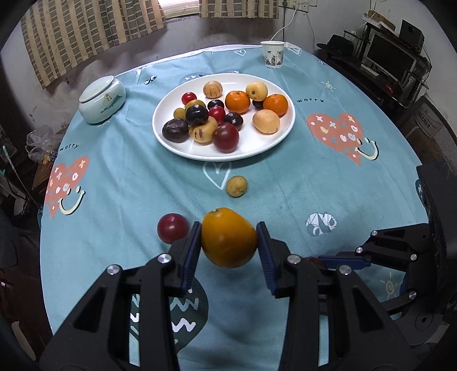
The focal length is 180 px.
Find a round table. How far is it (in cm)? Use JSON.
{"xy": [357, 200], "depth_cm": 22.1}
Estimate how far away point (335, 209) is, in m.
0.217
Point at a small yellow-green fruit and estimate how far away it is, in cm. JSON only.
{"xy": [236, 186], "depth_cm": 21.8}
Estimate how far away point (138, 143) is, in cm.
27.8
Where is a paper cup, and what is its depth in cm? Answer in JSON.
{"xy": [273, 54], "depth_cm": 39.2}
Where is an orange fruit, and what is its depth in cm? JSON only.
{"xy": [228, 238], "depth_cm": 10.1}
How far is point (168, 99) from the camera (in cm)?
31.4
